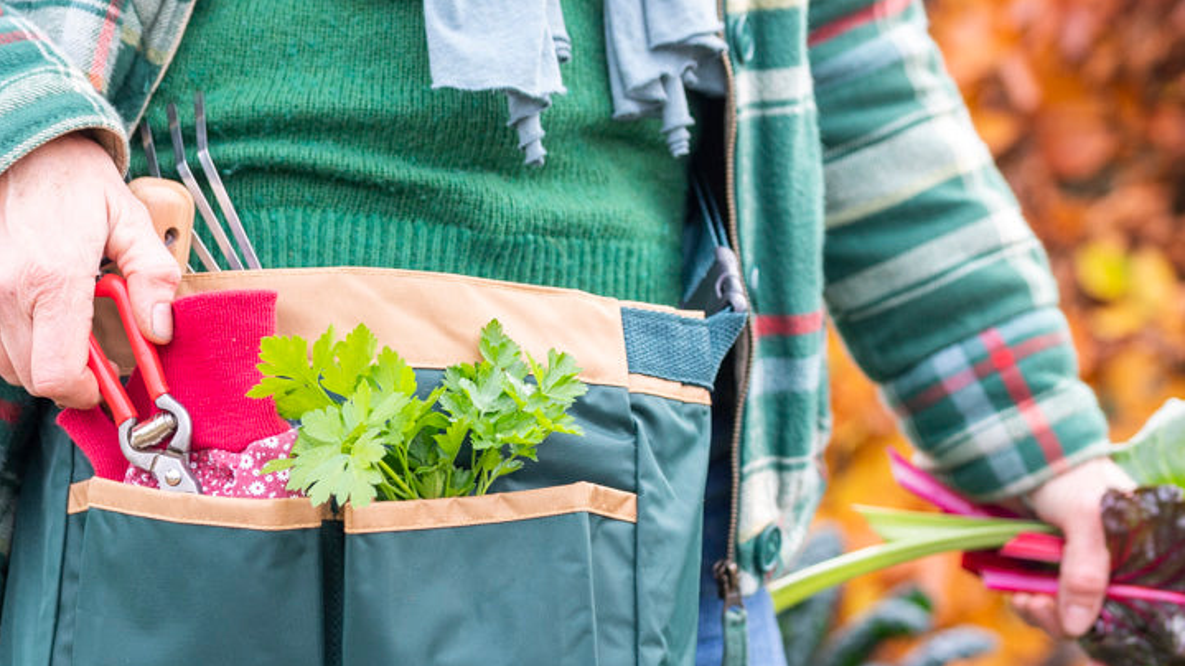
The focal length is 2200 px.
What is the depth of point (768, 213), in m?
1.314
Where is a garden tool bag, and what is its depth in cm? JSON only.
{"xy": [376, 650], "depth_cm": 104.5}
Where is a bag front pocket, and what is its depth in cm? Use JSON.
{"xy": [196, 653], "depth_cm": 104.0}
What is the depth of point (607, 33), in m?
1.213
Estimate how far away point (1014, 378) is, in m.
1.447
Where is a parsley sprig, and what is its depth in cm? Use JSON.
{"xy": [409, 426], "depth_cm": 104.6}
